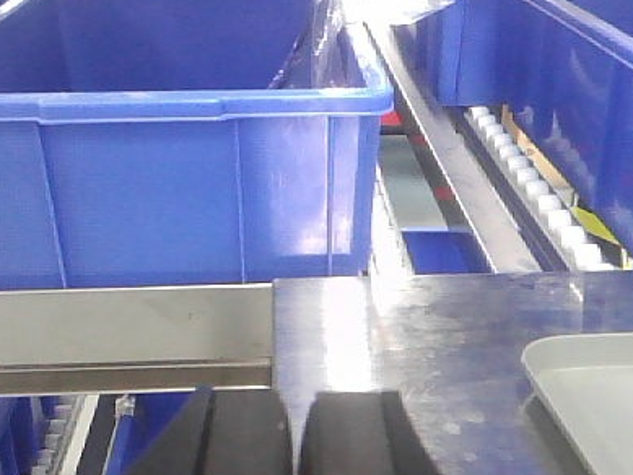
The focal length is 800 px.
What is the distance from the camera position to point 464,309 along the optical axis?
20.64 inches

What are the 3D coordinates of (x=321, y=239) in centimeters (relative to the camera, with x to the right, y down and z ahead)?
(0.4, 0.2, 59.9)

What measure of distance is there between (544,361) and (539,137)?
1.722 ft

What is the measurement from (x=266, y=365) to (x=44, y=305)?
6.74 inches

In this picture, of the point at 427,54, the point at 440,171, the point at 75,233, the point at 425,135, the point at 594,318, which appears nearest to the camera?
the point at 594,318

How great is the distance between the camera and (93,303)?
0.581m

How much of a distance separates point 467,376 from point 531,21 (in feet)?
1.951

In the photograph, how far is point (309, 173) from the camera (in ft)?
1.874

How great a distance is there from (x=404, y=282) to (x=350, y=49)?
0.706ft

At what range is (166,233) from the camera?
0.582 metres

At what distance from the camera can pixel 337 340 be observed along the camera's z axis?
48.6cm

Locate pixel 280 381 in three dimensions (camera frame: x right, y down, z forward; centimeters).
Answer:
(-2.0, 8.0, 44.3)

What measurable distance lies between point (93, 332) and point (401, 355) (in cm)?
25.1

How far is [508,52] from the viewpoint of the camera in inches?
40.51

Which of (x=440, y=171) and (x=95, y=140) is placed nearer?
(x=95, y=140)

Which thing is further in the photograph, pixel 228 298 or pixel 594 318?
pixel 228 298

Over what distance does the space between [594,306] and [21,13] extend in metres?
0.621

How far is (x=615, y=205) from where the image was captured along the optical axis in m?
0.707

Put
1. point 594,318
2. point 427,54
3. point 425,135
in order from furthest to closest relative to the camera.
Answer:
point 427,54 > point 425,135 > point 594,318

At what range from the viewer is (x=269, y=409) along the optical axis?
11.2 centimetres

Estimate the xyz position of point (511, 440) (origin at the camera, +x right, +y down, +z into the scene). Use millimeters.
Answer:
(93, 97, 387)

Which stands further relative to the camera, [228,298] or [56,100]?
[228,298]

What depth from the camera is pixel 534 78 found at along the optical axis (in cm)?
92.3
